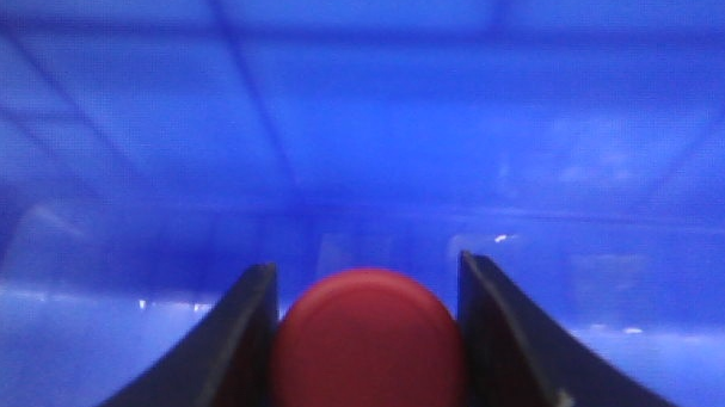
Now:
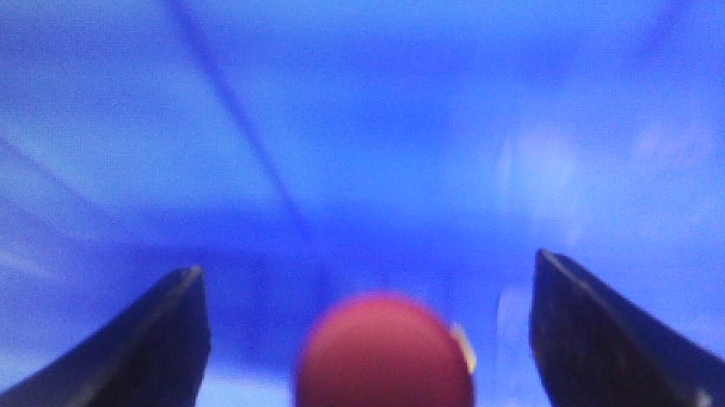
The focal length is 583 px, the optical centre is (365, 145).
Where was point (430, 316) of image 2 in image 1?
moved
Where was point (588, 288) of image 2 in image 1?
on the gripper
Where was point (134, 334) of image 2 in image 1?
on the gripper
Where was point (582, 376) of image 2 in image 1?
on the gripper
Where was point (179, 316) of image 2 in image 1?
on the gripper
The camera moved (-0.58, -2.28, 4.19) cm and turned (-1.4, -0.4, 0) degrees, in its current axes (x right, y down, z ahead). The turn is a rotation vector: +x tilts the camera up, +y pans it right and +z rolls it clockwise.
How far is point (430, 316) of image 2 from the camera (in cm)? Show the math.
Same point in image 1: it moved, so can't triangulate
Depth by eye ≈ 14.4 cm
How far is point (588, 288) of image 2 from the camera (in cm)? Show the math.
Same point in image 1: it moves with the camera, so can't triangulate
Depth by eye ≈ 9.7 cm
